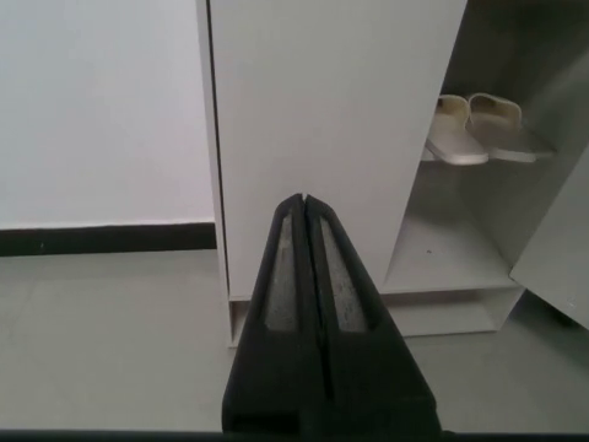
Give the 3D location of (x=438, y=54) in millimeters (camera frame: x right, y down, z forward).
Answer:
(153, -178, 437)

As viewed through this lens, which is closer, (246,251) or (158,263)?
(246,251)

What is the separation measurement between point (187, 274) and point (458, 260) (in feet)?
1.82

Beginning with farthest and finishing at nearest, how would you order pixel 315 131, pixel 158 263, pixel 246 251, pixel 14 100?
pixel 158 263 > pixel 14 100 > pixel 246 251 > pixel 315 131

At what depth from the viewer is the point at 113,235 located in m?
0.87

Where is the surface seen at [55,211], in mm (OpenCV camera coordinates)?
(-512, -20, 824)

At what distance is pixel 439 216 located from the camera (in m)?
0.85

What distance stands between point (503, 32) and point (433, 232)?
0.38 meters

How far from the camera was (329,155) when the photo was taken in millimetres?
493

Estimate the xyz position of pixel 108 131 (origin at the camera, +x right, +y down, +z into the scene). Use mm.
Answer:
(-351, -167, 734)

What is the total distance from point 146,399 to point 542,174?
75.4 centimetres

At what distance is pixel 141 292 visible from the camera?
82.7 centimetres

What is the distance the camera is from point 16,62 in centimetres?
63.7

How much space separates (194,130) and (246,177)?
0.32 metres

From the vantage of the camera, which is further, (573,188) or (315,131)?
(573,188)

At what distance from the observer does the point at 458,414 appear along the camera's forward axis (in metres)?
0.69

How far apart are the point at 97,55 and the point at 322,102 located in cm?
43.8

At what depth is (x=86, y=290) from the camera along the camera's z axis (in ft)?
2.70

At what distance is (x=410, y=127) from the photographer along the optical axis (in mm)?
488

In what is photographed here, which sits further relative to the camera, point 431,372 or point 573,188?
point 431,372

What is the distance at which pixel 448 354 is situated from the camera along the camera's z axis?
78.1 cm

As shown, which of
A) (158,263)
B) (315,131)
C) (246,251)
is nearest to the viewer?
(315,131)

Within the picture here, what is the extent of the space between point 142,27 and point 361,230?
475 millimetres
